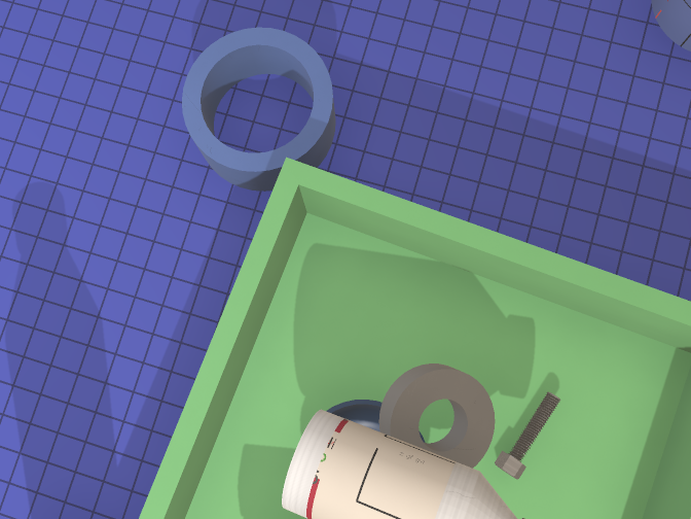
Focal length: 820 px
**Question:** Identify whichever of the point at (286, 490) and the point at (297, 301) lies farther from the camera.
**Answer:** The point at (297, 301).

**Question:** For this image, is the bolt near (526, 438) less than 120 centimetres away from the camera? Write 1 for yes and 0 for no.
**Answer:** 1

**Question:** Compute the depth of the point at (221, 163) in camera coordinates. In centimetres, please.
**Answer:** 53.5 centimetres.

